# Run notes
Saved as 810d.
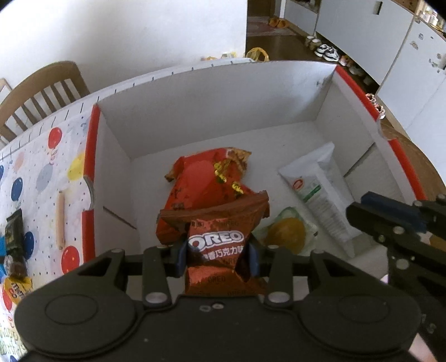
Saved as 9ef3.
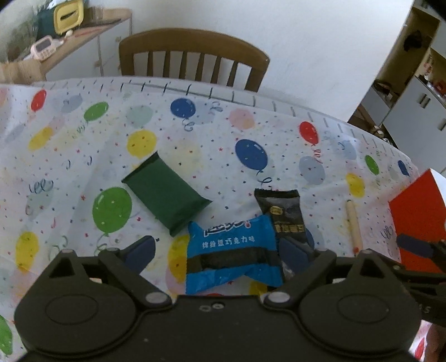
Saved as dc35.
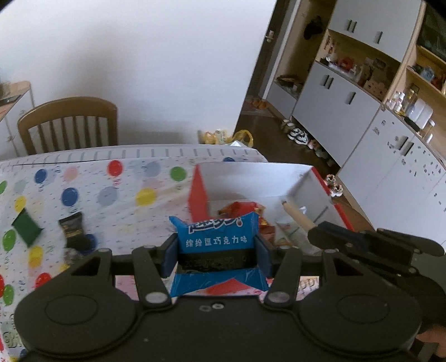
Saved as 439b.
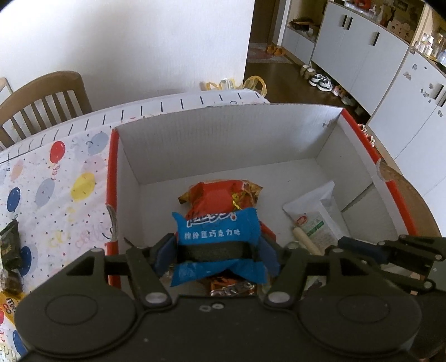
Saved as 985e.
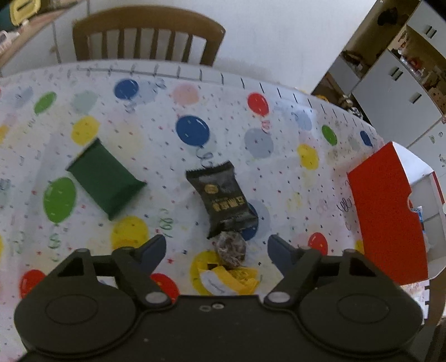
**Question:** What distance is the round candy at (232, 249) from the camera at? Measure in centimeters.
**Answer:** 17.6 centimeters

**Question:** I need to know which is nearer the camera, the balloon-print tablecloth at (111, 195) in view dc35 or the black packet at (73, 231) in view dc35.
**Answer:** the black packet

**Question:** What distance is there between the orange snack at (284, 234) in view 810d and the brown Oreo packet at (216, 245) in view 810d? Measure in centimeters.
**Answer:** 9.4 centimeters

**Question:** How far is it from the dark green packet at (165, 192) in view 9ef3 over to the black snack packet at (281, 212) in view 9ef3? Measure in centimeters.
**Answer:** 11.8 centimeters

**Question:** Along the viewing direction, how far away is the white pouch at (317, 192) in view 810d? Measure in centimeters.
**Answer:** 20.4 centimeters

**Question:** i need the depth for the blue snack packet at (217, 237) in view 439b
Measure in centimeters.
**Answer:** 15.5 centimeters

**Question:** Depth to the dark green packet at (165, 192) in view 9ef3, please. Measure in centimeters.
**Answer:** 20.4 centimeters

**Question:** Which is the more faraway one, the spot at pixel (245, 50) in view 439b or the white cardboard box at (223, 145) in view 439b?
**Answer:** the spot at pixel (245, 50) in view 439b

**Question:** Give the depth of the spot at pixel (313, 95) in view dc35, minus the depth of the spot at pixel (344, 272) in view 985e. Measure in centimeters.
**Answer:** 194.1 centimeters

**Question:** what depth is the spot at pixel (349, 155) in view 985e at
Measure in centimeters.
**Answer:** 34.1 centimeters

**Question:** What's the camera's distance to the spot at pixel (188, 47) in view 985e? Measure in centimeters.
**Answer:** 51.3 centimeters

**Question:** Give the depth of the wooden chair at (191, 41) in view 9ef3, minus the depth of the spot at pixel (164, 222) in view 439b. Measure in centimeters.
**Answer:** 24.9 centimeters

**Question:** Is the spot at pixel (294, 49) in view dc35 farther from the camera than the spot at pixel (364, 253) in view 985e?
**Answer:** yes

